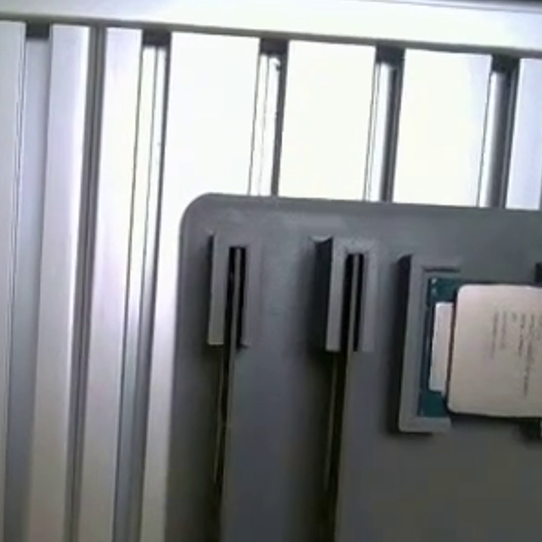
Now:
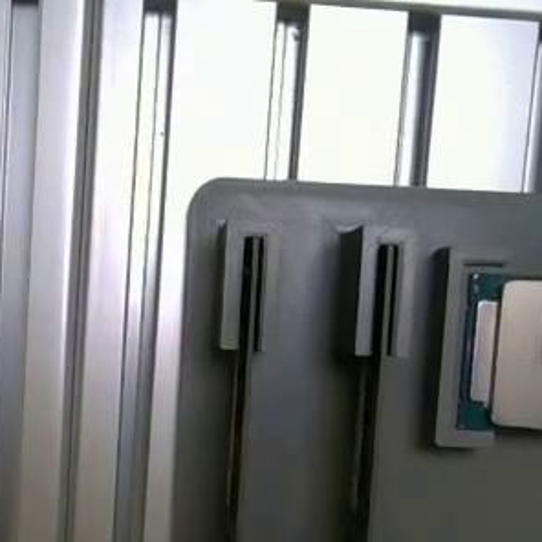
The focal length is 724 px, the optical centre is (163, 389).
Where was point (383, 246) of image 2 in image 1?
[350, 255]
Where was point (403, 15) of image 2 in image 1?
[371, 49]
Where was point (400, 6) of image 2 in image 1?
[369, 41]
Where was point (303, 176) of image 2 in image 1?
[283, 191]
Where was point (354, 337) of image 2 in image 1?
[325, 335]
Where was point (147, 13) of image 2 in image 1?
[145, 47]
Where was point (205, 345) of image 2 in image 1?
[196, 340]
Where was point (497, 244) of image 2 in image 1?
[453, 252]
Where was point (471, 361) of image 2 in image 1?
[430, 356]
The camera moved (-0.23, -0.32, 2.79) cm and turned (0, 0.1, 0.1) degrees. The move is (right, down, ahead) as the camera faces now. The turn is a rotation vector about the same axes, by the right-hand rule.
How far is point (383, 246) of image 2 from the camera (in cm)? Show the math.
In image 1: (350, 255)
Lens distortion: small
Without the rotation = (350, 255) rotated by (0, -0.1, -0.1) degrees = (348, 255)
Parallax in x = 348 - 383 = -35 px
Pixels from centre = 348 - 163 = 185 px
Depth = (focal length * move right - pixels from centre * move ahead) / parallax = (724 * (-0.23) - 185 * 2.79) / (-35) = (-166.52 - 516.15) / (-35) = -682.67 / (-35) = 19.5 cm
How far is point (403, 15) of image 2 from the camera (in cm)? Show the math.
In image 1: (371, 49)
Lens distortion: small
Without the rotation = (371, 49) rotated by (0, -0.1, -0.1) degrees = (369, 49)
Parallax in x = 369 - 403 = -34 px
Pixels from centre = 369 - 163 = 206 px
Depth = (focal length * move right - pixels from centre * move ahead) / parallax = (724 * (-0.23) - 206 * 2.79) / (-34) = (-166.52 - 574.74) / (-34) = -741.26 / (-34) = 21.8 cm
